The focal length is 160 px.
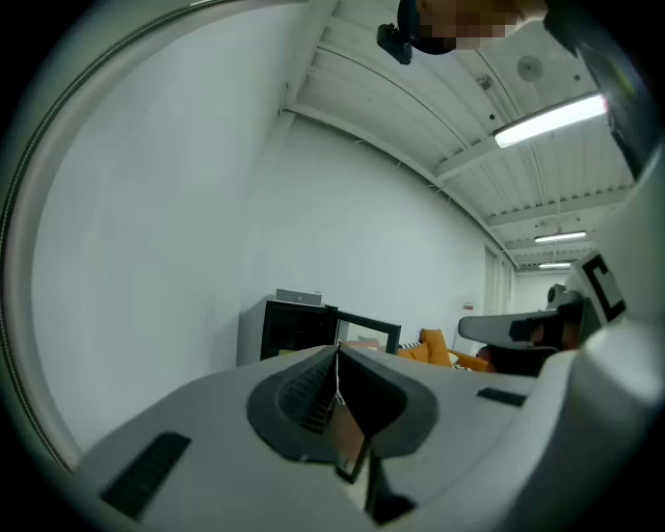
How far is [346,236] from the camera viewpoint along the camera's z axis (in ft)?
4.443

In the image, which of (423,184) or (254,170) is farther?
(423,184)

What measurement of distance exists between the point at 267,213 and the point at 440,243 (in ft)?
7.060

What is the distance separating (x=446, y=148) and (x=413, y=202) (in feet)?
2.902

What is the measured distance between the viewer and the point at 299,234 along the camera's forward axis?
119.0 centimetres

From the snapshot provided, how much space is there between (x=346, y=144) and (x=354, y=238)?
1.105 metres

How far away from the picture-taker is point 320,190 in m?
1.306

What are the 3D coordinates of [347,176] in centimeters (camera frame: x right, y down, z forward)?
(13.9, -89.7, 143.7)

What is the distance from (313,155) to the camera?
4.318 feet

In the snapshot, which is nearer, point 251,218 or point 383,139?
point 251,218

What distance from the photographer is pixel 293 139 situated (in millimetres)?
1253

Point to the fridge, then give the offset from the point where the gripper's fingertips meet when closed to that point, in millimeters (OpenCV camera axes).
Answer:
(296, 328), offset (-217, 303, 727)

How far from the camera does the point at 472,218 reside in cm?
256.2

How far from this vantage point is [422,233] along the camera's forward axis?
1.796 metres

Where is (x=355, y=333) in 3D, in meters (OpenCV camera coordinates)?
(0.108, 0.327, 0.723)

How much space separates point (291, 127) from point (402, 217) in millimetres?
1549

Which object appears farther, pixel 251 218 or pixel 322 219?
pixel 322 219

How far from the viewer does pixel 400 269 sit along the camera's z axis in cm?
157.0
